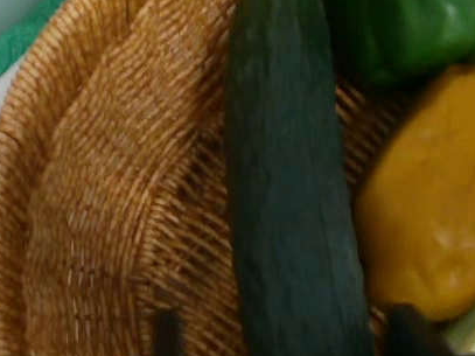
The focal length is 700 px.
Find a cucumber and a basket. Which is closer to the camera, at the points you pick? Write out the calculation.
Cucumber: at (298, 248), depth ≈ 20.6 cm
Basket: at (77, 248), depth ≈ 25.3 cm
Compare the depths: 20.6 < 25.3
Answer: cucumber
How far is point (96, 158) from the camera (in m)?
0.25
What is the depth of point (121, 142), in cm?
26.0
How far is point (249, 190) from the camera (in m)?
0.22
